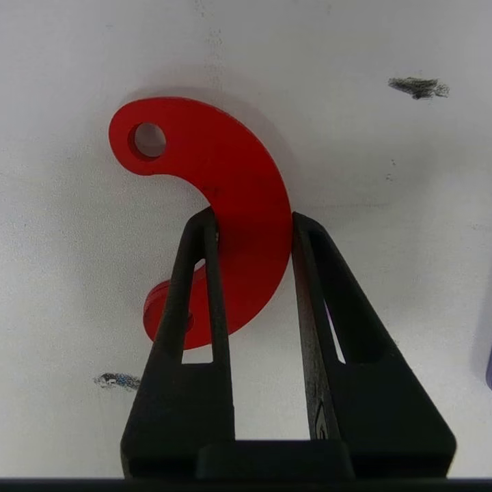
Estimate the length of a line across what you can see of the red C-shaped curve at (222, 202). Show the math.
Real span ≈ 5.8 cm
Edges: (155, 97), (277, 287)
Span in pixels = √((277 − 155)² + (287 − 97)²) = 226 px
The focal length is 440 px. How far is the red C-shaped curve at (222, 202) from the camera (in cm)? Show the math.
Distance from the camera = focal length × real span ÷ span in pixels = 440 × 5.8 ÷ 226 = 11.3 cm
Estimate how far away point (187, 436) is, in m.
0.067
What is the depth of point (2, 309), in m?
0.138
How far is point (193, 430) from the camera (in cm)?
6.8
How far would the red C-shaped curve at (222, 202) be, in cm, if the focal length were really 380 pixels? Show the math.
Distance from the camera = focal length × real span ÷ span in pixels = 380 × 5.8 ÷ 226 = 9.8 cm
